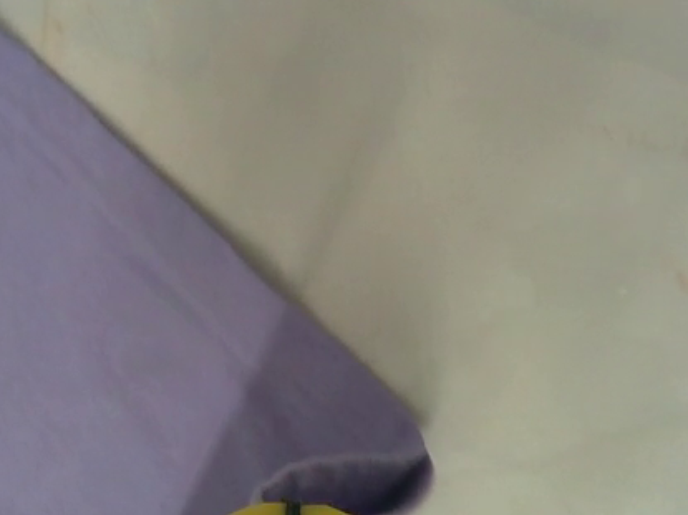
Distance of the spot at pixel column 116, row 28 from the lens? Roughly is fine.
I'd say 20 cm.
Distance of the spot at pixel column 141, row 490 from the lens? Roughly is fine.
I'd say 20 cm.
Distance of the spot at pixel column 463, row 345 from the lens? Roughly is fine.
I'd say 17 cm.
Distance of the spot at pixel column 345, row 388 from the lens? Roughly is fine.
I'd say 18 cm.
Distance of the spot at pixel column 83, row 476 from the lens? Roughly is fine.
I'd say 21 cm.
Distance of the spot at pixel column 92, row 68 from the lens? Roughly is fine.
I'd say 21 cm.
